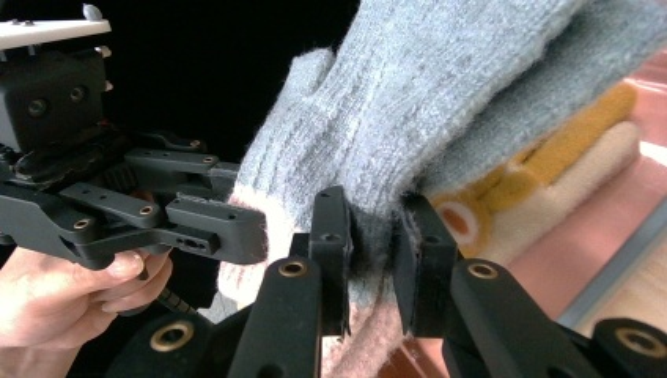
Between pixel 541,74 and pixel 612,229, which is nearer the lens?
Pixel 541,74

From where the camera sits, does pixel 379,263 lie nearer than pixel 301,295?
No

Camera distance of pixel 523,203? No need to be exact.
18 cm

